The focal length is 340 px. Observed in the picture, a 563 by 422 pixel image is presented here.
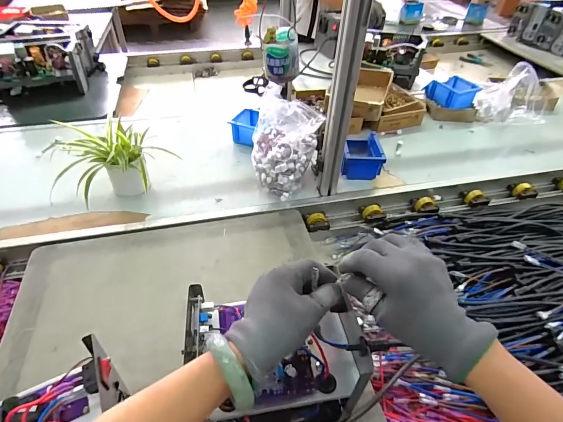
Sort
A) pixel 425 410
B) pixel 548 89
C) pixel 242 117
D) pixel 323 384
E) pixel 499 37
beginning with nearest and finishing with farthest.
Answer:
pixel 323 384 < pixel 425 410 < pixel 242 117 < pixel 548 89 < pixel 499 37

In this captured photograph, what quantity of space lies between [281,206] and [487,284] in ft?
1.567

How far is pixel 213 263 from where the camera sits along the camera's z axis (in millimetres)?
715

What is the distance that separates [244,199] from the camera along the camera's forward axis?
2.859 ft

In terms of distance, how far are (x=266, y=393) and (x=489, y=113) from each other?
3.853ft

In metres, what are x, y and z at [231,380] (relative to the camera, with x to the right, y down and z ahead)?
(-0.042, 0.142, 0.287)

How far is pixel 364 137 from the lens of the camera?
1.090 m

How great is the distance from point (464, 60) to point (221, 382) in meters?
2.021

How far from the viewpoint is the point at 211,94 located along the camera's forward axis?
1476 mm

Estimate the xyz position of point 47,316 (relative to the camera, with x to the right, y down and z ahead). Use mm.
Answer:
(-436, 197, 620)

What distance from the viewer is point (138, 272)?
2.268 feet

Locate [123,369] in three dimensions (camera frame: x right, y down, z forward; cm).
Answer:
(-26.8, 26.7, 56.8)

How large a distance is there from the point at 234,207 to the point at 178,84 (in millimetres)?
958

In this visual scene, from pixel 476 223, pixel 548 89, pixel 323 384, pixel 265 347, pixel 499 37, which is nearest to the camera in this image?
pixel 265 347

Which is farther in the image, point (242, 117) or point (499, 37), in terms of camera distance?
point (499, 37)

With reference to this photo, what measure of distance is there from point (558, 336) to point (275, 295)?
62.5 cm

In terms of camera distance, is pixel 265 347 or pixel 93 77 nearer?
pixel 265 347

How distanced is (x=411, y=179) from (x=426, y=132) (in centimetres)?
29.2

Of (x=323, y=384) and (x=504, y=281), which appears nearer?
(x=323, y=384)

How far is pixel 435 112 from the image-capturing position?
3.892ft

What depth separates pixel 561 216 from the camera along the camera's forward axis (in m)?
0.928

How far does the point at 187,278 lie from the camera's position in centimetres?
68.7

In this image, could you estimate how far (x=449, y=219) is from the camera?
0.875 metres
